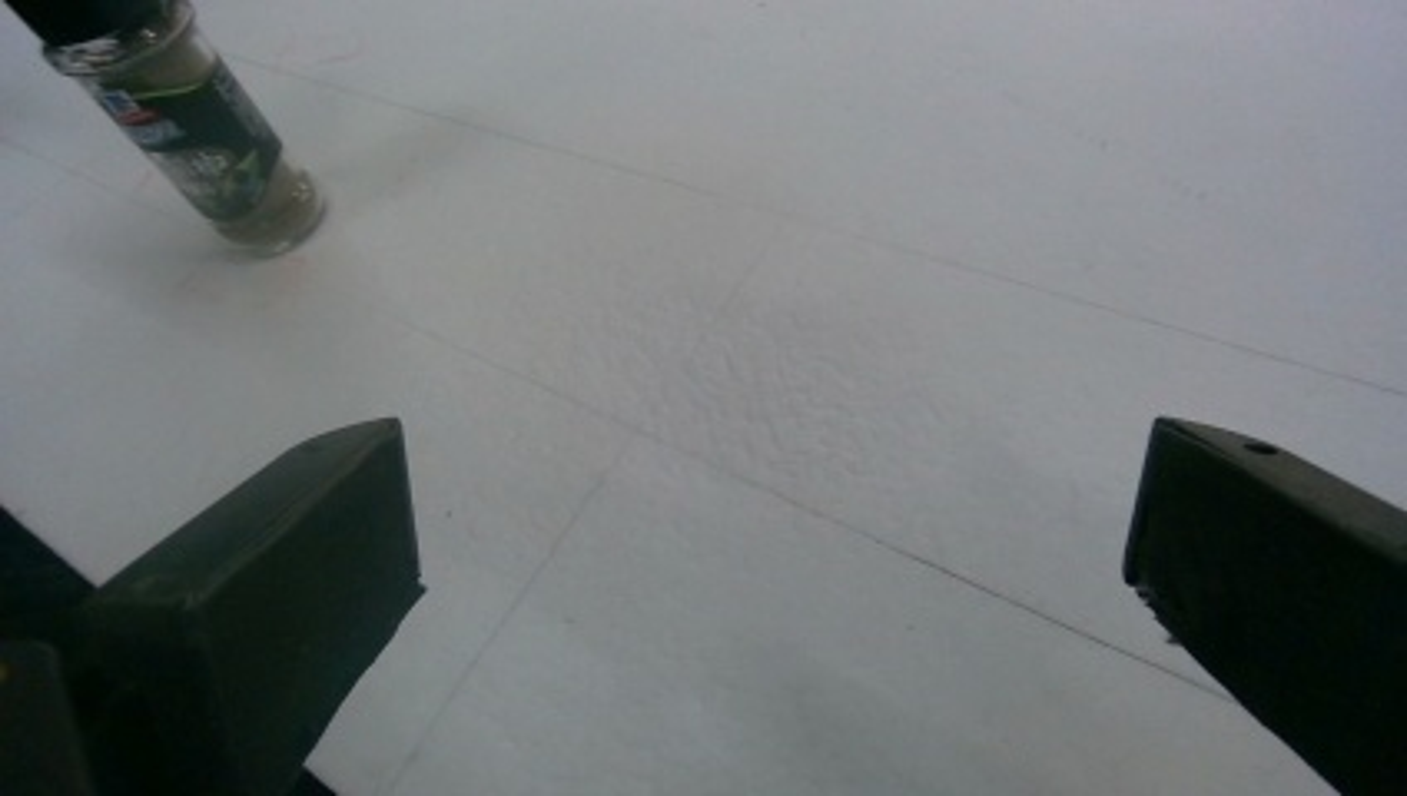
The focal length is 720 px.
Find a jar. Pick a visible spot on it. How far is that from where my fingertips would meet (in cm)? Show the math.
Where the fingertips would meet: at (759, 439), depth: about 11.2 cm
Jar: at (207, 137), depth: about 22.5 cm
Ahead = object depth - fingertip depth = 22.5 - 11.2 = 11.3 cm
Right of the fingertips: about -16.4 cm
Down from the fingertips: about -8.8 cm
Total distance = sqrt(ahead^2 + right^2 + down^2) = sqrt(11.3^2 + (-16.4)^2 + (-8.8)^2) = 21.8 cm
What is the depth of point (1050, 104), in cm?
25.6
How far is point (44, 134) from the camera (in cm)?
33.2
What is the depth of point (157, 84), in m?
0.208
